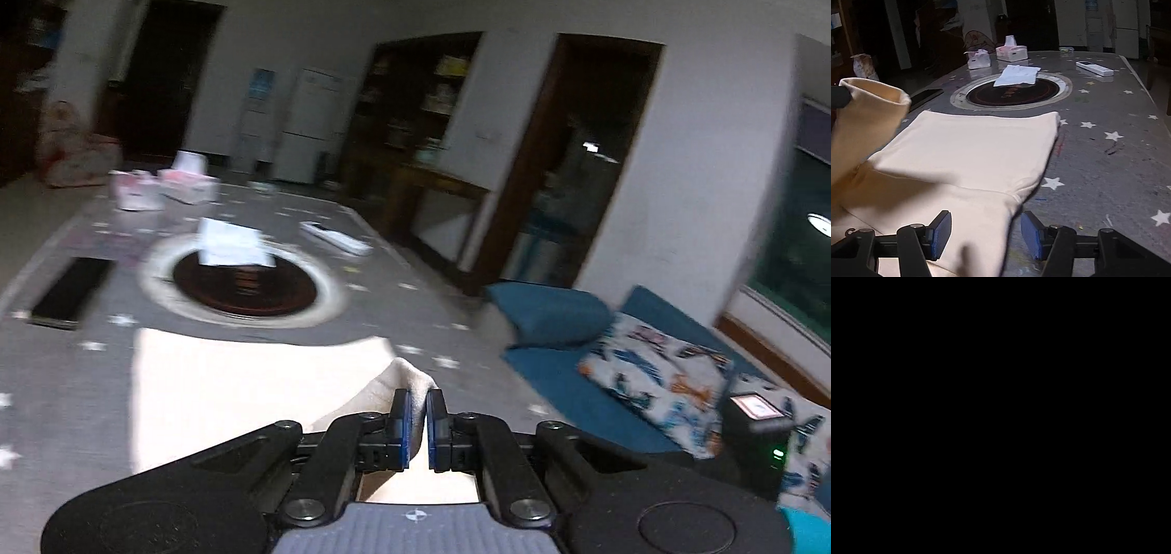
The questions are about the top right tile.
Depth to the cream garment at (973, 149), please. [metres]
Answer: around 0.330 metres
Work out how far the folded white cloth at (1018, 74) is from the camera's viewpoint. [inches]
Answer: around 26.4 inches
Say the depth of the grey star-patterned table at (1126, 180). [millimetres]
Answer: around 241 millimetres
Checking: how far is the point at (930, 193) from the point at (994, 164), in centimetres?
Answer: around 8.7 centimetres
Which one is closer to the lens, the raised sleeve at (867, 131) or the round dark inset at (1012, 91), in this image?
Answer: the raised sleeve
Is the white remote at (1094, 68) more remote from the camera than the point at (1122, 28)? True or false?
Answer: false
